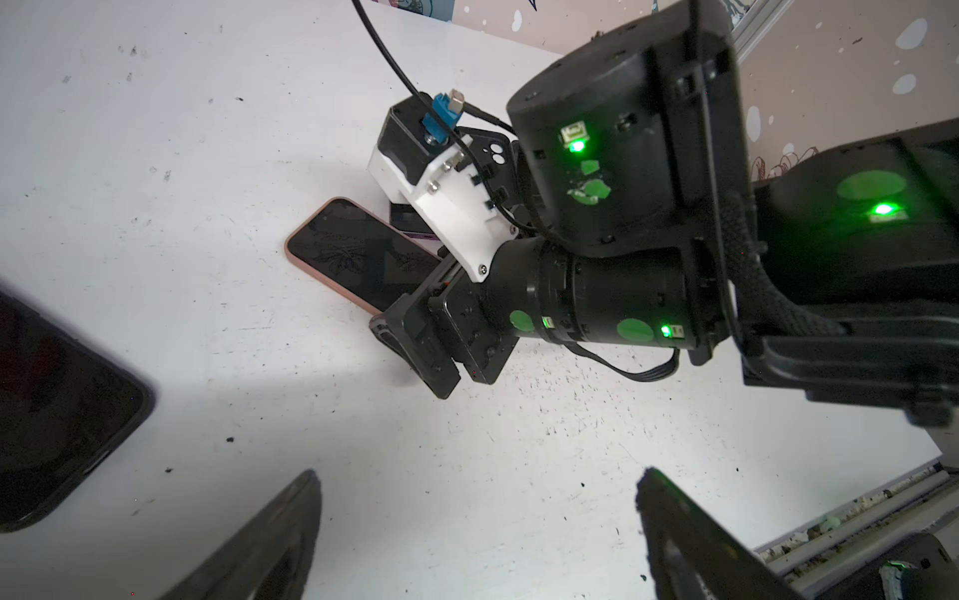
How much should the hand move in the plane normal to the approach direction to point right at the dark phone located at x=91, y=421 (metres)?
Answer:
0.205 metres to the left, then 0.051 metres down
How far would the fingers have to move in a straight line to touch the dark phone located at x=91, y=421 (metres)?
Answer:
0.223 metres
